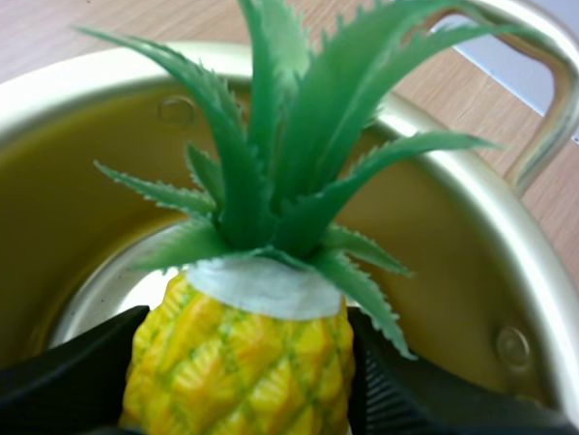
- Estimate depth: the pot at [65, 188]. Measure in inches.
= 4.0
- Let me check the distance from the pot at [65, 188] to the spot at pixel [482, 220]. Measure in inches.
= 4.3
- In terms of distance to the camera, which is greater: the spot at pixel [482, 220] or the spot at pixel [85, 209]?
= spot at pixel [85, 209]
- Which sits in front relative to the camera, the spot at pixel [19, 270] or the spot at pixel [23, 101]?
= spot at pixel [23, 101]
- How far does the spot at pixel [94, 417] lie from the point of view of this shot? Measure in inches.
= 3.3
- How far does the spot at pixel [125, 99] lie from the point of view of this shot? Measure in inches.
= 3.7
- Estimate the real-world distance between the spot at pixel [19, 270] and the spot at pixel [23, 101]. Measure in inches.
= 2.0
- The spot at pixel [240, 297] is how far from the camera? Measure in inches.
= 3.1
